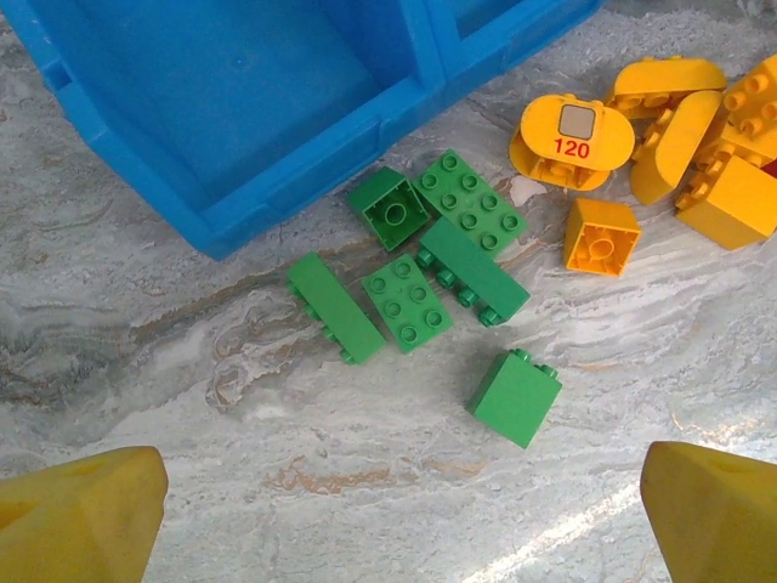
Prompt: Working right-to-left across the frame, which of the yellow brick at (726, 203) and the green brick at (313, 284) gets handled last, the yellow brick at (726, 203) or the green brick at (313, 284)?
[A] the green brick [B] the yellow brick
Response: [A] the green brick

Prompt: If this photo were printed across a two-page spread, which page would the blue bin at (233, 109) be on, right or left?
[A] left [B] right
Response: [A] left

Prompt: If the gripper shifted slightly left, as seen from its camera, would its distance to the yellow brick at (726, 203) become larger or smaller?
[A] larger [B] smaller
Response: [A] larger

